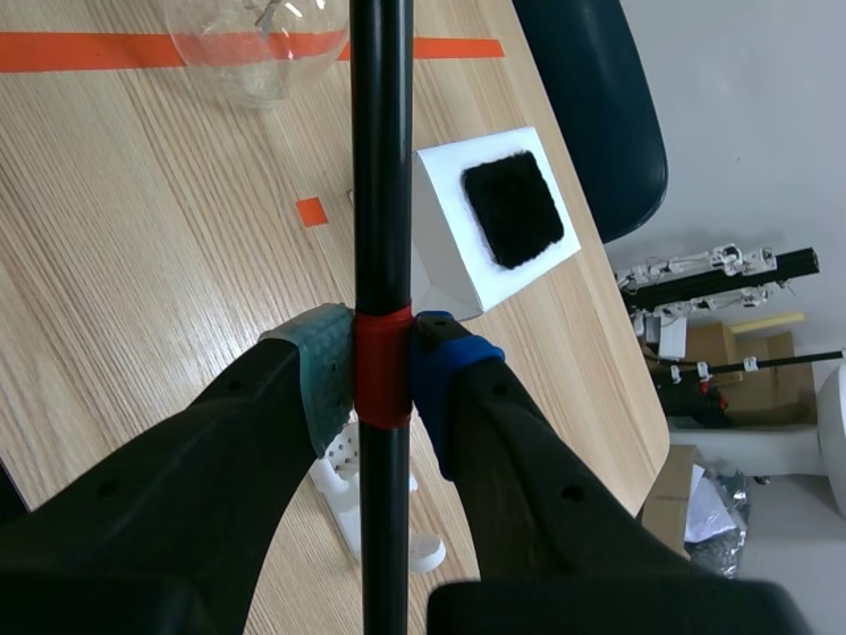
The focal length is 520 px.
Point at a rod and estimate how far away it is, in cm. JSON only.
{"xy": [380, 23], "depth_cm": 10.3}
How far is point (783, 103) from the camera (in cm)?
128.6
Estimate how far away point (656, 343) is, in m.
2.132
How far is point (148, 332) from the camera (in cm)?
27.0
